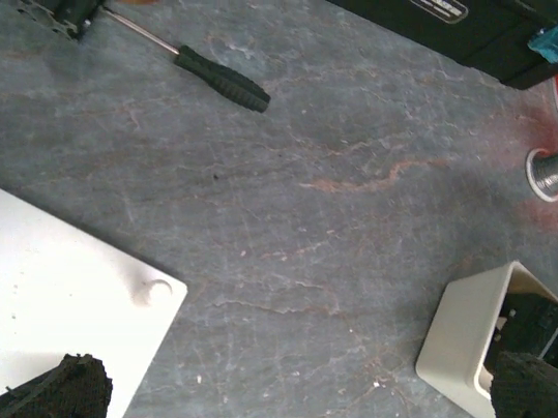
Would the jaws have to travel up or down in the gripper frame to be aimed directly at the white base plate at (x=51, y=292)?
down
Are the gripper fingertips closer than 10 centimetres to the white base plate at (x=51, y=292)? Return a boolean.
false
